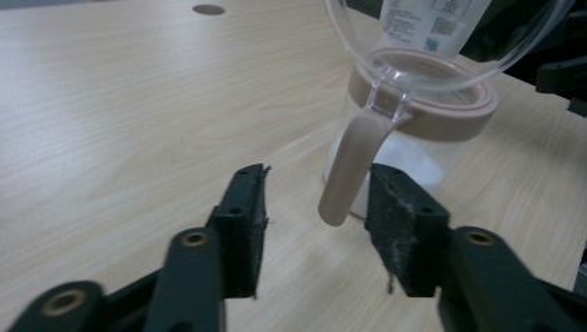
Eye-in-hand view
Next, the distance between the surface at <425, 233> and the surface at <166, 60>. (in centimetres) Roughly 33cm
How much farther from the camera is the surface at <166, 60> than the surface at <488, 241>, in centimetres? Roughly 26cm
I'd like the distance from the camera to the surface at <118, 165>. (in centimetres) Roughly 21cm
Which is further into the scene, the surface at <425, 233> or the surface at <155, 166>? The surface at <155, 166>
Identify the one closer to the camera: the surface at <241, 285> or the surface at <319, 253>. The surface at <241, 285>
